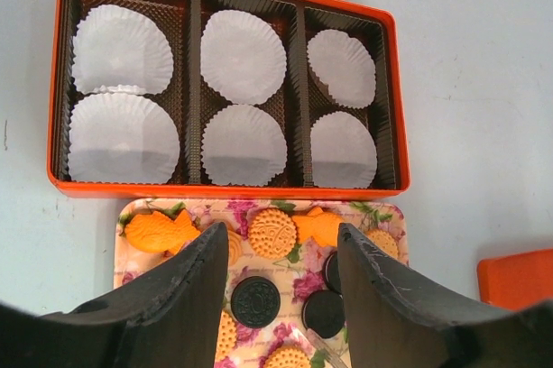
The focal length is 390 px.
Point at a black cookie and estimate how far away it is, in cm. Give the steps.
Pixel: (256, 300)
Edge pixels: (238, 320), (273, 284)
Apparent size = √((273 − 238)² + (320 − 284)²) = 50 px
Real size ≈ 4.5 cm
Distance = focal length × real size ÷ apparent size = 390 × 4.5 ÷ 50 = 35.1 cm
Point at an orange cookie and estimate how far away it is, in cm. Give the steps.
Pixel: (271, 228)
Edge pixels: (262, 255), (283, 212)
Apparent size = √((283 − 262)² + (255 − 212)²) = 48 px
Real size ≈ 4.7 cm
Distance = focal length × real size ÷ apparent size = 390 × 4.7 ÷ 48 = 38.2 cm
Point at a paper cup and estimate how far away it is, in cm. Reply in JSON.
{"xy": [123, 53], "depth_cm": 35.5}
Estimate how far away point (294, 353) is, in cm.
36.1
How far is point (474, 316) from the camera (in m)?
0.06
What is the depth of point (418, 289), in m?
0.08
